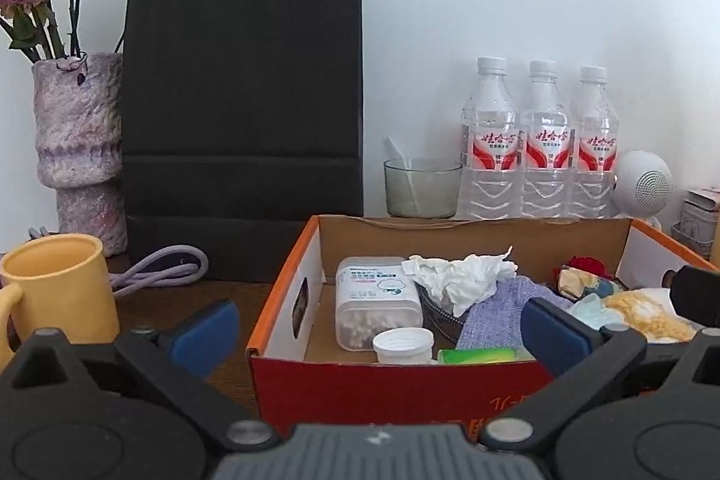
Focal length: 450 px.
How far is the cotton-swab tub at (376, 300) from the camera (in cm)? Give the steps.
Real size ≈ 6.2 cm
Edge pixels: (335, 304), (420, 304)
Apparent size = 420 − 335 = 85 px
Distance from the camera = focal length × real size / apparent size = 450 × 6.2 / 85 = 32.8 cm
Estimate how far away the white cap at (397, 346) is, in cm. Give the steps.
Real size ≈ 4.0 cm
Edge pixels: (372, 346), (433, 346)
Apparent size = 433 − 372 = 61 px
Distance from the camera = focal length × real size / apparent size = 450 × 4.0 / 61 = 29.5 cm
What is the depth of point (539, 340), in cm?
12.3
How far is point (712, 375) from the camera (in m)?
0.071
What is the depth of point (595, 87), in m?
0.468
